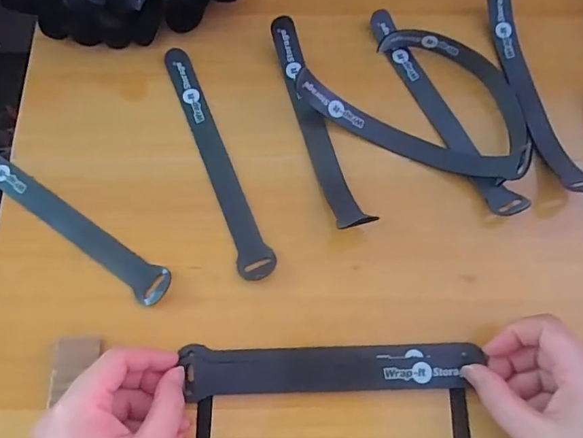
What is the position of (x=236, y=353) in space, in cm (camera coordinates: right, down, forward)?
(-3.6, 8.8, 30.0)

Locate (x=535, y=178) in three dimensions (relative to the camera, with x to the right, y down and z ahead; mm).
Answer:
(193, -32, 362)

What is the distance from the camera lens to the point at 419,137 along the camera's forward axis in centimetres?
36.4

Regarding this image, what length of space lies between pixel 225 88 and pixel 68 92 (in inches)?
5.26

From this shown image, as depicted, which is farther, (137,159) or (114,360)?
(137,159)

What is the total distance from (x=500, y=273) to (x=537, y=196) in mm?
83

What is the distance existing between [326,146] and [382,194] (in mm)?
58

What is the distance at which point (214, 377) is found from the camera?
0.965 feet

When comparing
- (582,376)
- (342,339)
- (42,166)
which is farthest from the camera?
(42,166)

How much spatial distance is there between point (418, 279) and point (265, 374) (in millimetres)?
124

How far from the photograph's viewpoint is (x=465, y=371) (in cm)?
29.1

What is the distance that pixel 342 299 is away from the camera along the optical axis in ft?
1.018

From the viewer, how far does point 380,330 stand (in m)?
0.304

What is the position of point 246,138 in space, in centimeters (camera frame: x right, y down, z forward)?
(-3.5, -6.4, 35.9)

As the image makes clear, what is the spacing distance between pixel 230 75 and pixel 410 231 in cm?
19.5

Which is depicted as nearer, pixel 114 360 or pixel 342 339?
pixel 114 360

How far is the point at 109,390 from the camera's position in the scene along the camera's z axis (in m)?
0.247

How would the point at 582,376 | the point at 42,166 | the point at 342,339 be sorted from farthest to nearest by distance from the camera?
the point at 42,166 → the point at 342,339 → the point at 582,376

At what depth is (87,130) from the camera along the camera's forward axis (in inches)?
14.98

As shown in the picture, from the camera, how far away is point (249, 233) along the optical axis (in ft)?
1.076

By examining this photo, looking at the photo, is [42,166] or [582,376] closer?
[582,376]

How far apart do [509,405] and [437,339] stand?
0.055 m

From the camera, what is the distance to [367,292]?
0.313m
